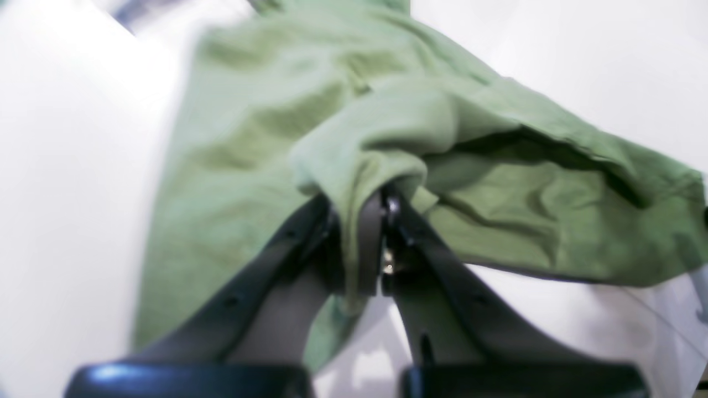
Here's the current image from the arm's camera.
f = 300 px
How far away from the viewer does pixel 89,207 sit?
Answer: about 26.7 centimeters
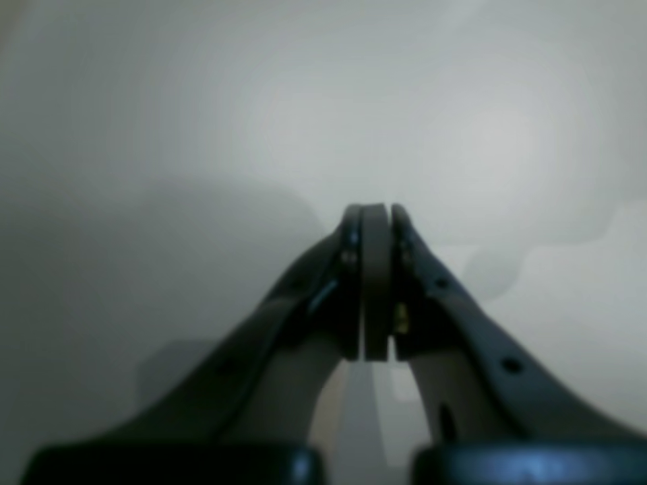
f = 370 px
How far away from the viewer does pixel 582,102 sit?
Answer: about 12.5 centimeters
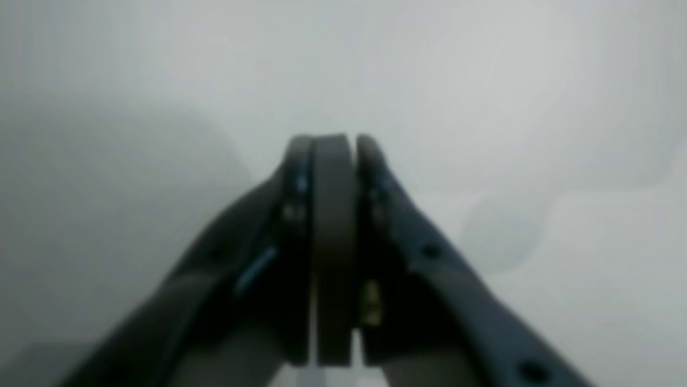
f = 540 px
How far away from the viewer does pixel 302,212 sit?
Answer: about 9.6 centimeters
